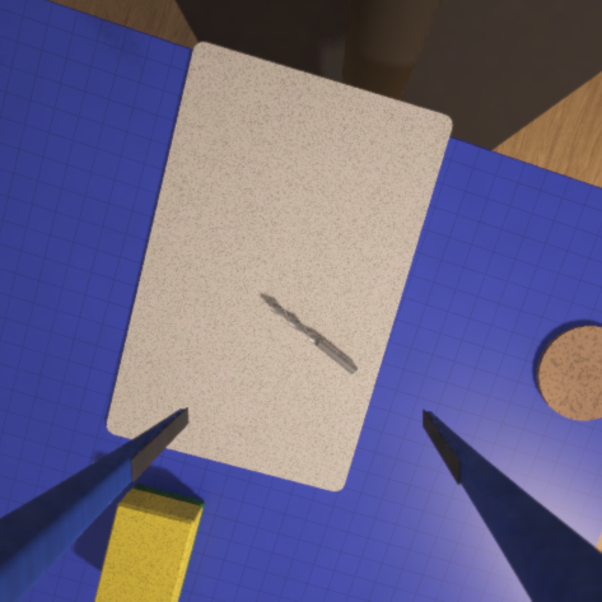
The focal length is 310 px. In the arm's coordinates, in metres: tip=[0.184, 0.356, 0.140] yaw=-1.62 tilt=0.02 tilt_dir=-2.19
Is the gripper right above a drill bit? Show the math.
Drill bit: pixel (316, 340)
Going straight down, the gripper lands at: (315, 339)
Gap right in the picture: about 0.000 m
Gap up in the picture: about 0.000 m
Picture right, in the arm's axes = (cos(yaw), sin(yaw)) = (cos(-1.62), sin(-1.62)) = (-0.049, -0.999)
Picture up, in the arm's axes = (-sin(yaw), cos(yaw)) = (0.999, -0.049)
Move = gap right * picture right + gap up * picture up = 0.000 * (-0.049, -0.999) + 0.000 * (0.999, -0.049) = (0.000, 0.000) m
Target = tip + move = (0.184, 0.356) + (0.000, 0.000) = (0.184, 0.356) m
Length of the move = sqrt(0.000^2 + 0.000^2) = 0.000 m
Lined up (within 0.02 m)? 0.000 < 0.02, so yes
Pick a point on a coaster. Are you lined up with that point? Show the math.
Coaster: pixel (586, 372)
Going straight down, the gripper lands at: (315, 339)
Gap right in the picture: about 0.241 m
Gap up in the picture: about -0.030 m
Picture right, in the arm's axes = (cos(yaw), sin(yaw)) = (cos(-1.62), sin(-1.62)) = (-0.049, -0.999)
Picture up, in the arm's axes = (-sin(yaw), cos(yaw)) = (0.999, -0.049)
Move = gap right * picture right + gap up * picture up = 0.241 * (-0.049, -0.999) + (-0.030) * (0.999, -0.049) = (-0.042, -0.239) m
Target = tip + move = (0.184, 0.356) + (-0.042, -0.239) = (0.142, 0.117) m
Length of the move = sqrt((-0.042)^2 + (-0.239)^2) = 0.243 m
Lined up (within 0.02 m)? 0.243 >= 0.02, so no
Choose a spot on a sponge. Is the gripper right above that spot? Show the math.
Sponge: pixel (149, 546)
Going straight down, the gripper lands at: (315, 339)
Gap right in the picture: about -0.141 m
Gap up in the picture: about -0.174 m
Picture right, in the arm's axes = (cos(yaw), sin(yaw)) = (cos(-1.62), sin(-1.62)) = (-0.049, -0.999)
Picture up, in the arm's axes = (-sin(yaw), cos(yaw)) = (0.999, -0.049)
Move = gap right * picture right + gap up * picture up = -0.141 * (-0.049, -0.999) + (-0.174) * (0.999, -0.049) = (-0.167, 0.149) m
Target = tip + move = (0.184, 0.356) + (-0.167, 0.149) = (0.017, 0.505) m
Length of the move = sqrt((-0.167)^2 + 0.149^2) = 0.224 m
Lined up (within 0.02 m)? 0.224 >= 0.02, so no
